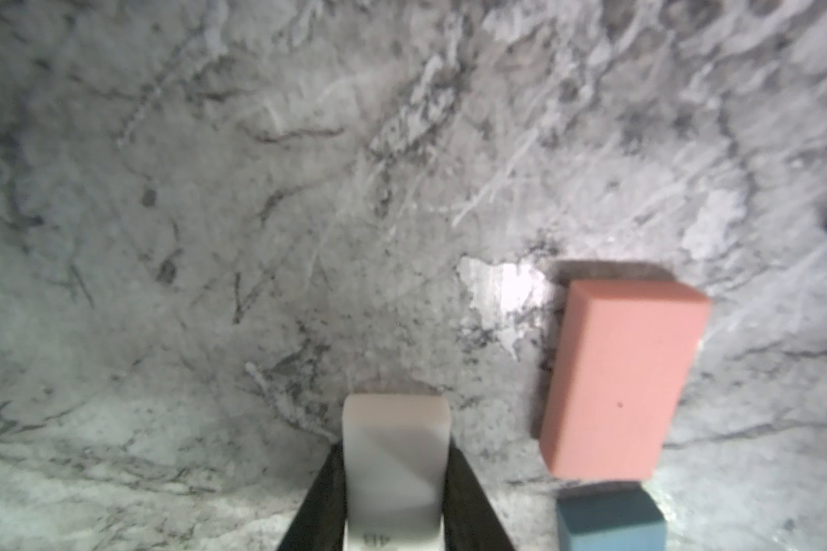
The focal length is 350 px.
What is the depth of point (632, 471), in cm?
8.0
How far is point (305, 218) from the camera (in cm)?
7.1
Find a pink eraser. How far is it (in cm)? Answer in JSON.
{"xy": [631, 332], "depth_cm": 6.8}
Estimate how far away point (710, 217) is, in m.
0.069
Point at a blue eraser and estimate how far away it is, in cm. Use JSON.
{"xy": [610, 526], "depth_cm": 9.0}
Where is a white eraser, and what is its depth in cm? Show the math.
Position in the image: (396, 428)
Edges: (346, 478), (444, 478)
Size in pixels = 444 − 346 = 98 px
True size ≈ 2.3 cm
Depth = focal length × true size ÷ size in pixels = 350 × 2.3 ÷ 98 = 8.2 cm
